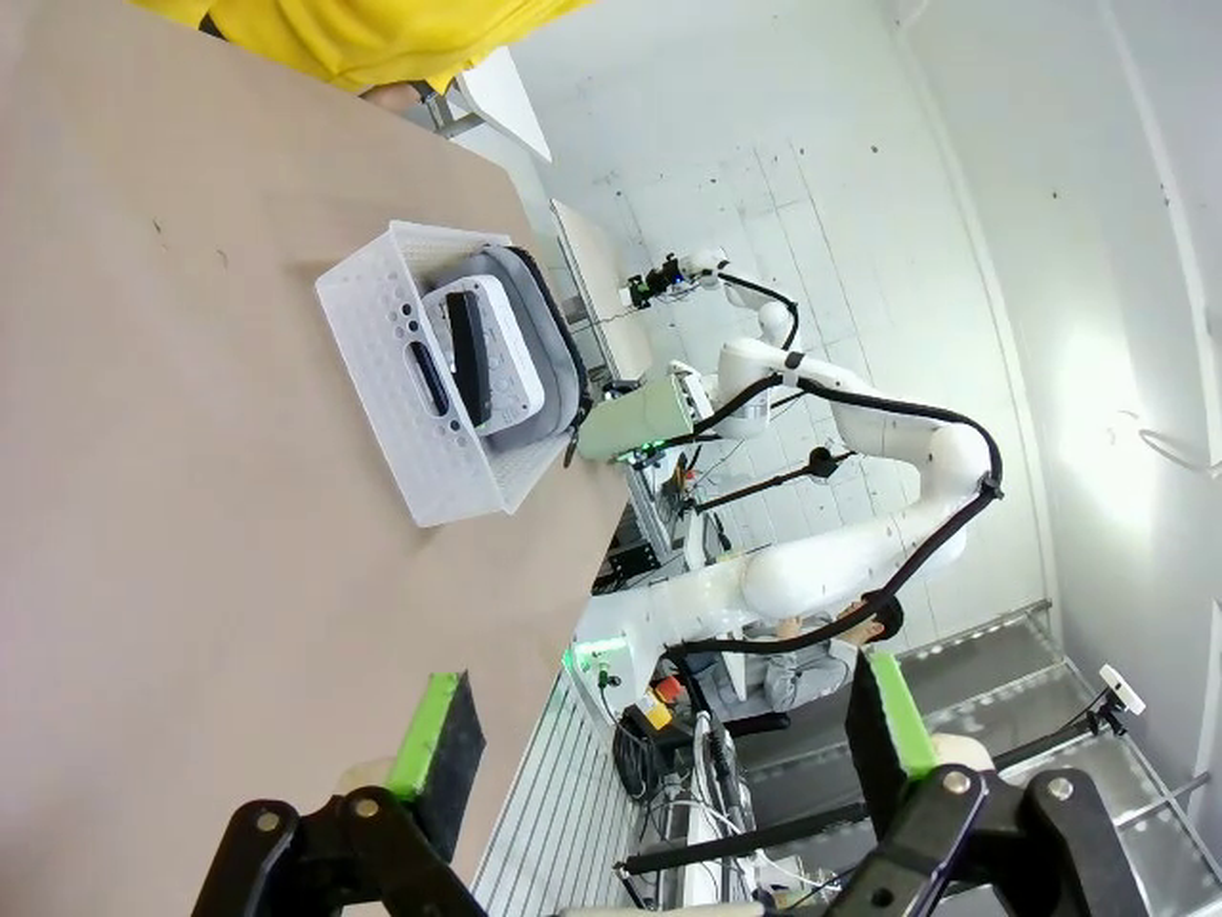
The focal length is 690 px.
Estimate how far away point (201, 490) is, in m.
0.295
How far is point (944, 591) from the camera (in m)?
3.776
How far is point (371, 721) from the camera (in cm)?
36.0
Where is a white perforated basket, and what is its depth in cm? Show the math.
Pixel: (451, 478)
Edge pixels: (400, 222), (484, 512)
Size in the image = sqrt((484 - 400)**2 + (512 - 222)**2) = 302 px
Physical size ~ 20.7 cm
Depth = focal length * physical size / size in the image = 690 * 20.7 / 302 = 47.3 cm
